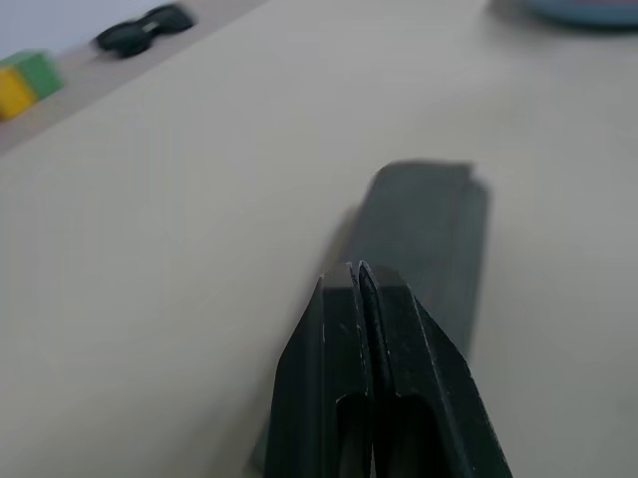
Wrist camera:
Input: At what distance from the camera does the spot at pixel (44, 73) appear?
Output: Looks like 42.7 cm.
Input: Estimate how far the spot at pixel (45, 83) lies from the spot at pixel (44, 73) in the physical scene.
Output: ~1.0 cm
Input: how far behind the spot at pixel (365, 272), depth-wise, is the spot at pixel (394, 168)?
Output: Close to 11.2 cm.
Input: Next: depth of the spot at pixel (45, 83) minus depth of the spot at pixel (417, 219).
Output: It's 26.6 cm deeper.
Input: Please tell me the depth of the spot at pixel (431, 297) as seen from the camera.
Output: The spot at pixel (431, 297) sits about 13.1 cm away.
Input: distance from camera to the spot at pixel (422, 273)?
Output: I'd say 13.9 cm.
